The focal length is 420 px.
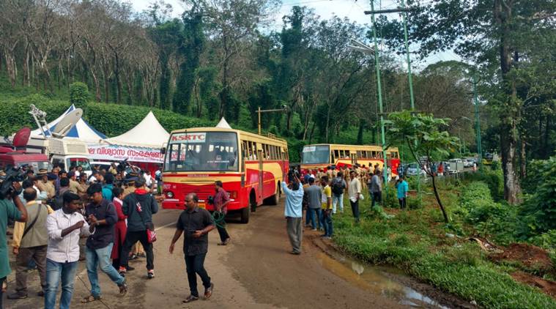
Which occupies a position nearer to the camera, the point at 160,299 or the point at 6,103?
the point at 160,299

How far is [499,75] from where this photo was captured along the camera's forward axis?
2247 centimetres

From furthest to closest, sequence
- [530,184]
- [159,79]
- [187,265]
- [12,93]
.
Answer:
[159,79]
[12,93]
[530,184]
[187,265]

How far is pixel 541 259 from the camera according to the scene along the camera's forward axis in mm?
8594

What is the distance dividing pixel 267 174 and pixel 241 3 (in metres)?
26.3

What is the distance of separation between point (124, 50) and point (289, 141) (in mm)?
20083

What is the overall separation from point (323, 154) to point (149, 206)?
68.4 ft

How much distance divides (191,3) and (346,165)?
24434 millimetres

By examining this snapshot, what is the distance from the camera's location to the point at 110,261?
20.4 feet

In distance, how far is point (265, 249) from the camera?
33.4 ft

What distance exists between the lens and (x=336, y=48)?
43.6 m

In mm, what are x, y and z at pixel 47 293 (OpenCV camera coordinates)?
(-2873, 1734, 5242)

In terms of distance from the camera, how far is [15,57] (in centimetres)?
4947

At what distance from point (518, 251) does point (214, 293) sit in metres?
6.79

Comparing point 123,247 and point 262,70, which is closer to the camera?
point 123,247

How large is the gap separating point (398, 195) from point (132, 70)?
43.8m

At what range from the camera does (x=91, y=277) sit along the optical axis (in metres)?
6.29

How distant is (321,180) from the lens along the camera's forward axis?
1251 cm

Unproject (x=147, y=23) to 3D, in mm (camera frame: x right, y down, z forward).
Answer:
(-14088, -14206, 45344)

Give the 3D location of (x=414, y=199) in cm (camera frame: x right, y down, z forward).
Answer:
(556, 184, 1712)

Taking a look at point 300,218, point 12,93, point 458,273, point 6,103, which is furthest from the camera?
point 12,93

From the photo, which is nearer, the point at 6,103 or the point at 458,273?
the point at 458,273

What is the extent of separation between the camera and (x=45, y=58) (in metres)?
42.8
